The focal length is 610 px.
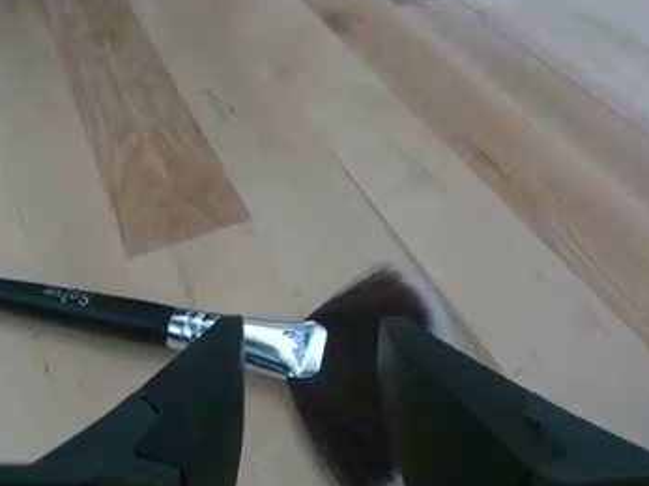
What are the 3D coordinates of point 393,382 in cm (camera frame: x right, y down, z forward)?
(1.1, 2.2, 9.7)

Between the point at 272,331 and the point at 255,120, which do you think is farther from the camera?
the point at 255,120

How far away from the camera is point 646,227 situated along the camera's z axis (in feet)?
0.733

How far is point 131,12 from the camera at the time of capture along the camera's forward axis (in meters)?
0.318

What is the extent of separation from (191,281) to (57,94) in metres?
0.132

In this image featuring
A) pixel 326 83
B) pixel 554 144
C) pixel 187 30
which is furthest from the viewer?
pixel 187 30

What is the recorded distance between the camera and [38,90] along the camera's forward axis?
0.877 feet

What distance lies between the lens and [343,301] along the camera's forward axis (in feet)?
0.622

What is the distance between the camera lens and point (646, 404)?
0.177m

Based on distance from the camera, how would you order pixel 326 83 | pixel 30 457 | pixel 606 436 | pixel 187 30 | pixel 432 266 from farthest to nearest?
pixel 187 30 > pixel 326 83 > pixel 432 266 > pixel 30 457 > pixel 606 436

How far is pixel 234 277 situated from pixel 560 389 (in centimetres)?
10.1

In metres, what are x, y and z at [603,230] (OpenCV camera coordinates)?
(0.095, -0.004, 0.221)

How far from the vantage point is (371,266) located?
8.06 inches

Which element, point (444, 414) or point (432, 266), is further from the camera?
point (432, 266)

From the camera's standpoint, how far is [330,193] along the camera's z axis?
228mm

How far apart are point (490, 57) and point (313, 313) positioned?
0.574ft

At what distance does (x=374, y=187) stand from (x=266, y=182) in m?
0.041

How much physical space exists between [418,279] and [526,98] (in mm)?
117

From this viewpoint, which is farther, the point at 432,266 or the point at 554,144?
the point at 554,144

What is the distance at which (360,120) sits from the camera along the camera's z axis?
25.9 centimetres

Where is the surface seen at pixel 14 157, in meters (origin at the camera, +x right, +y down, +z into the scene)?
(-0.127, -0.035, 0.235)

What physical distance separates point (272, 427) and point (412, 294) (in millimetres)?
62

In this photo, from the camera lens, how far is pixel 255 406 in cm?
16.9
